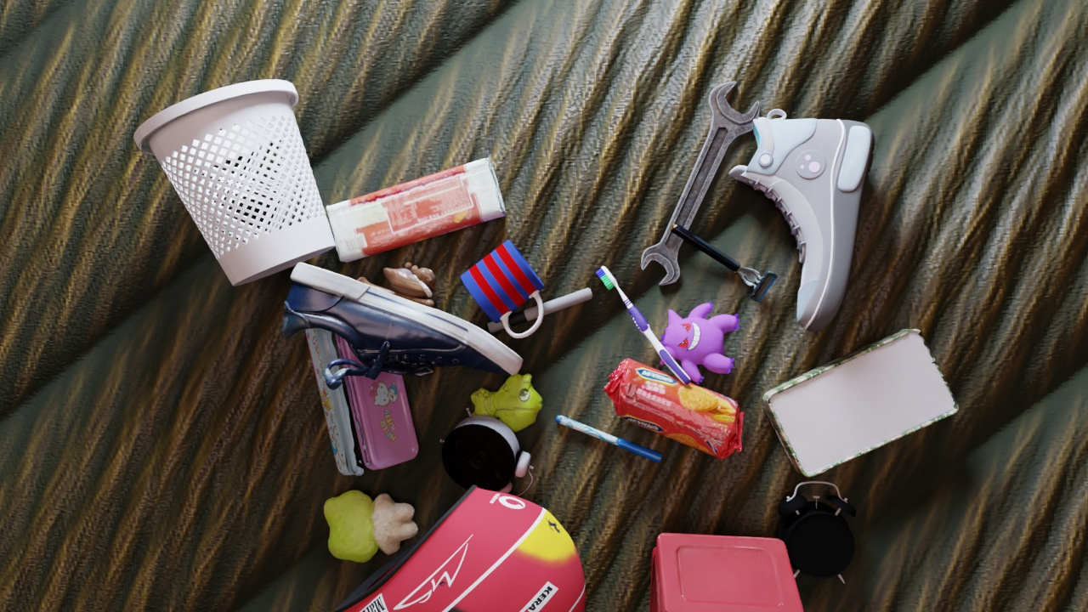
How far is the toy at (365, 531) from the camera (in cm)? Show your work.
Edge pixels: (328, 526), (417, 526)
True span ≈ 11.4 cm
Apparent span = 417 − 328 = 89 px
Focal length ≈ 780 px
Distance from the camera = focal length × true span ÷ apparent span = 780 × 11.4 ÷ 89 = 99.9 cm
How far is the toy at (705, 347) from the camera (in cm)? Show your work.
Edge pixels: (700, 304), (700, 383)
True span ≈ 9.8 cm
Apparent span = 383 − 304 = 79 px
Distance from the camera = focal length × true span ÷ apparent span = 780 × 9.8 ÷ 79 = 96.8 cm
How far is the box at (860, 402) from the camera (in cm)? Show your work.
Edge pixels: (779, 438), (938, 367)
True span ≈ 21.2 cm
Apparent span = √((938 − 779)² + (438 − 367)²) = 174 px
Distance from the camera = focal length × true span ÷ apparent span = 780 × 21.2 ÷ 174 = 95.0 cm
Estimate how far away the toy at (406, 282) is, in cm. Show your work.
Edge pixels: (382, 270), (434, 285)
True span ≈ 6.9 cm
Apparent span = √((434 − 382)² + (285 − 270)²) = 54 px
Distance from the camera = focal length × true span ÷ apparent span = 780 × 6.9 ÷ 54 = 99.7 cm
